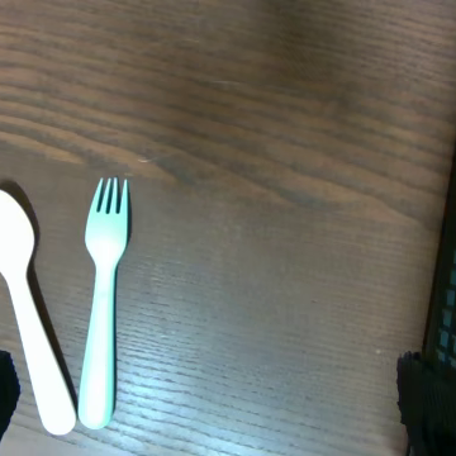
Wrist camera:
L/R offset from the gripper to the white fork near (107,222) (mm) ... left: 59
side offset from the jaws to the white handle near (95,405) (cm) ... left: 6.7
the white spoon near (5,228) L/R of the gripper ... left
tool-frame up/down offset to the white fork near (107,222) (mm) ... down: 37
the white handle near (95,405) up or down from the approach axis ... down
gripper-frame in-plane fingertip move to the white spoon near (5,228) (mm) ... left: 124, down: 42
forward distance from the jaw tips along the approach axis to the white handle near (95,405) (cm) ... 11.3
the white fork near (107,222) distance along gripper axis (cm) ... 16.1
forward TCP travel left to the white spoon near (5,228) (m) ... 0.161
